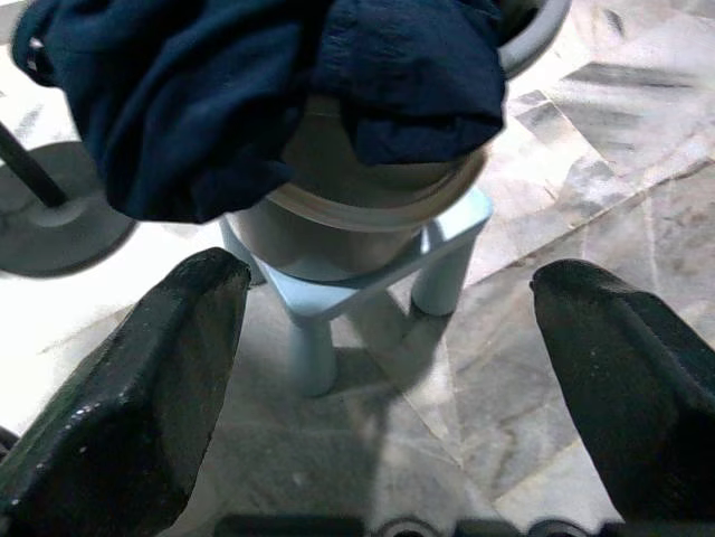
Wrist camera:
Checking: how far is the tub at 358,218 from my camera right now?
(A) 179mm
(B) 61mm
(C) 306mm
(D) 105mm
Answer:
C
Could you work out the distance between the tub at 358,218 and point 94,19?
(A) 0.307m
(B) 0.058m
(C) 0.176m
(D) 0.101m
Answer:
C
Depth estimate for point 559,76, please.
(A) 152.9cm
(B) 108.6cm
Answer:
B
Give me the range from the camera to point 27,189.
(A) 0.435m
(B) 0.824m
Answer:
B
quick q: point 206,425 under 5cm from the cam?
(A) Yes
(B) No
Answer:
B
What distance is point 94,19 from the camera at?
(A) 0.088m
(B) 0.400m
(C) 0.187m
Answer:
C
